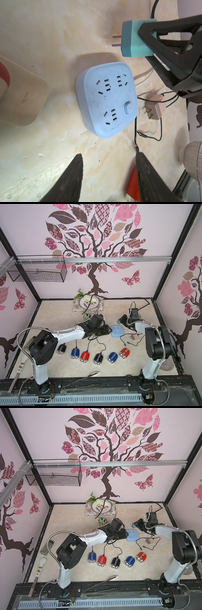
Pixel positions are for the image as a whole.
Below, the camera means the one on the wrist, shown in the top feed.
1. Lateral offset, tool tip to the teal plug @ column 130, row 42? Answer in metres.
Right: 0.031 m.
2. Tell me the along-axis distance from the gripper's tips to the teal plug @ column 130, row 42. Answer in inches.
4.1 in.
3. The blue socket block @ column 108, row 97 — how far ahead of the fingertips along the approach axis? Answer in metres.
0.081 m.
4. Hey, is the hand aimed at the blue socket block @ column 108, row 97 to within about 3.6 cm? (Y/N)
Y.
